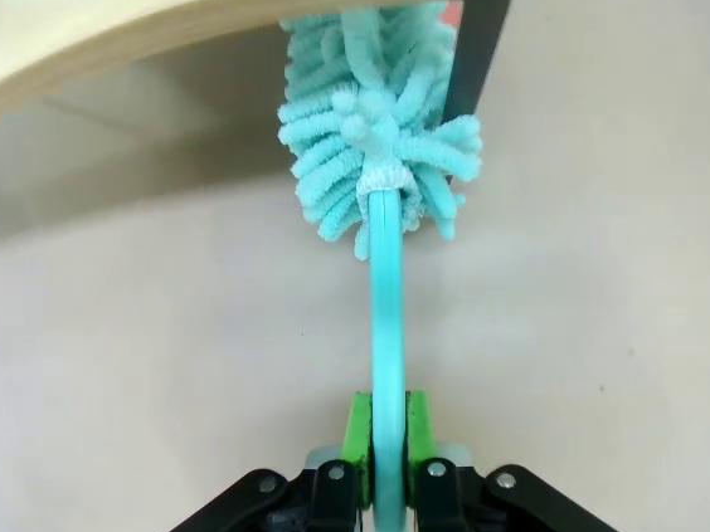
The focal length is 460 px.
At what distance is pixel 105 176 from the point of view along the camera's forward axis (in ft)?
0.822

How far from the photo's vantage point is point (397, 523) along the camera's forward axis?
4.44 inches

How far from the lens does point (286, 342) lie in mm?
231

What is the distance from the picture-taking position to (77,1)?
0.080 meters

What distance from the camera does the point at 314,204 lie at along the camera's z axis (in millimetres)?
148

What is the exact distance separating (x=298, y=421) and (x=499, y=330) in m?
0.115

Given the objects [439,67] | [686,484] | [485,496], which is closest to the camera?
[485,496]

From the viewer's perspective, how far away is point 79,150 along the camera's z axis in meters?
0.255

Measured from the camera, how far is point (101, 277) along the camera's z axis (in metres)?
0.244

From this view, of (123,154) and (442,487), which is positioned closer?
(442,487)

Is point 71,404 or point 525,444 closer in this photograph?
point 525,444

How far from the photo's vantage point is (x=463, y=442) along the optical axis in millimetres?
219

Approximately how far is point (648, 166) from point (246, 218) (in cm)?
23.5

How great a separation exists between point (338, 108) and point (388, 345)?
0.237 ft

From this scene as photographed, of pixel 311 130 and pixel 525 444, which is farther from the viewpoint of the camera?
pixel 525 444

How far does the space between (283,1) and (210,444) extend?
22.1 cm

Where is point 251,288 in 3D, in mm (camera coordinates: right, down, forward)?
(-55, 12, 236)

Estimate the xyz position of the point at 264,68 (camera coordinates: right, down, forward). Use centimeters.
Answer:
(-5.3, -11.7, 24.8)

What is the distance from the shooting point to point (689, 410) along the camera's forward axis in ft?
0.686

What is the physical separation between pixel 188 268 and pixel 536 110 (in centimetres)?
21.5

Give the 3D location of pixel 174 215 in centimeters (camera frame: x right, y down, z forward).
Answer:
(-10.2, -2.9, 24.3)

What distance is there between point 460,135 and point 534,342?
13.1 cm

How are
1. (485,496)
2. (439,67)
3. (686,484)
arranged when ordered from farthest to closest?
(686,484) > (439,67) > (485,496)
